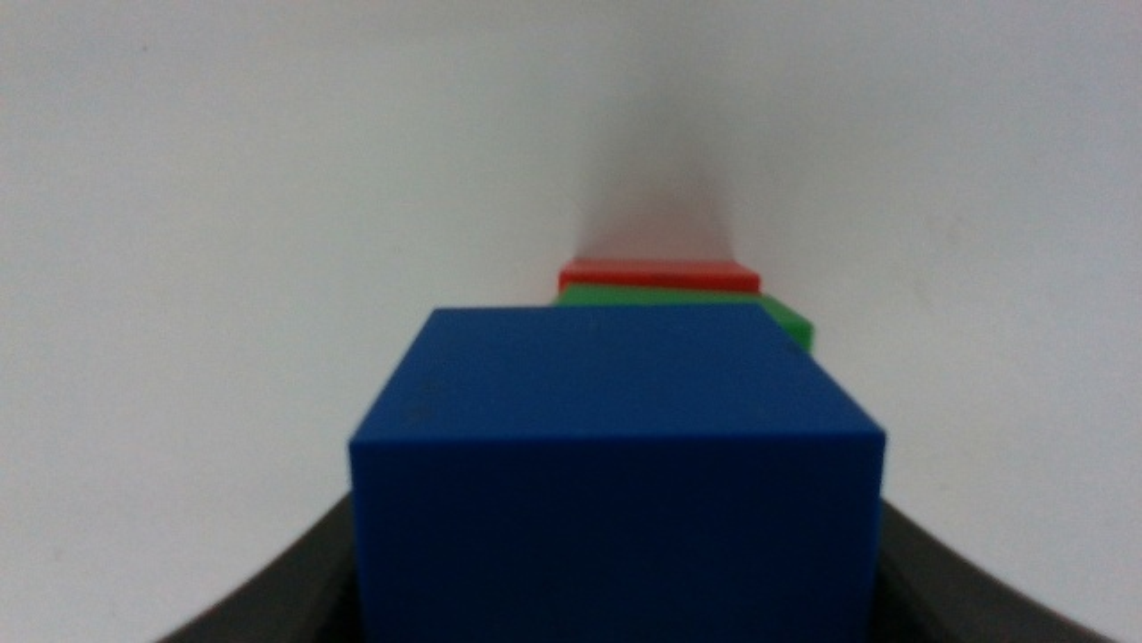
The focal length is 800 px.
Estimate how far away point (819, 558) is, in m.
0.09
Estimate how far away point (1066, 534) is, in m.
0.24
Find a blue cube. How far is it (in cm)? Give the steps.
Location: (614, 468)
Edges: (352, 474), (882, 474)
Span in pixels = 882 - 352 = 530 px
Real span ≈ 5.6 cm
Distance from the camera = focal length * real span / span in pixels = 800 * 5.6 / 530 = 8.5 cm
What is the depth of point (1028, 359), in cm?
23.8
